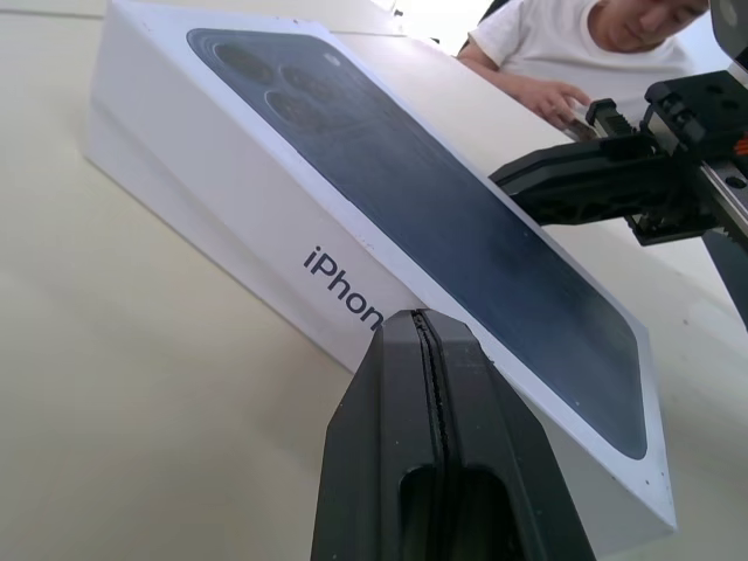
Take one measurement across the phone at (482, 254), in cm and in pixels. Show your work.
Real span ≈ 16.1 cm
Edges: (242, 30), (642, 402)
Apparent span = √((642 - 242)² + (402 - 30)²) = 546 px
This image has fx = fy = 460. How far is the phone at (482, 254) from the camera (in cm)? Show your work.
Distance = focal length × real span / apparent span = 460 × 16.1 / 546 = 13.6 cm
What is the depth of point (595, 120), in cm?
20.6
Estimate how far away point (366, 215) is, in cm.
10.7
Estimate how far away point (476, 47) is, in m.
0.93
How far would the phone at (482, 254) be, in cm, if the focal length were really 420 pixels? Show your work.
Distance = focal length × real span / apparent span = 420 × 16.1 / 546 = 12.4 cm
